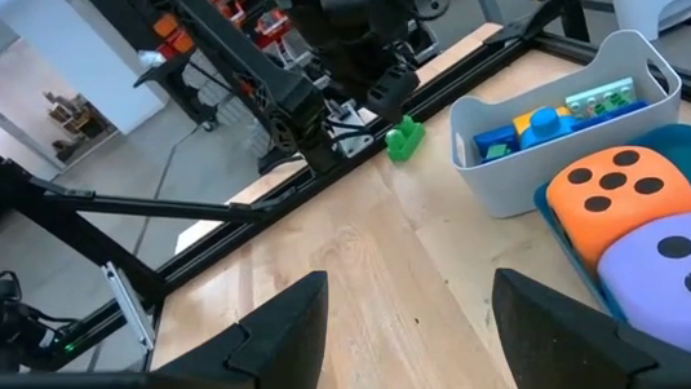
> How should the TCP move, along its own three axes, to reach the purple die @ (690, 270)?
Right: 16.7 cm, down: 5.3 cm, forward: 10.6 cm
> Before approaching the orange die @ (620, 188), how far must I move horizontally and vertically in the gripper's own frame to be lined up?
Right: 16.2 cm, down: 2.7 cm
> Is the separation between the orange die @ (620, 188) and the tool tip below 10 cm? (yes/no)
No
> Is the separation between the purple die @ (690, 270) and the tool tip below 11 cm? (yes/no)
No
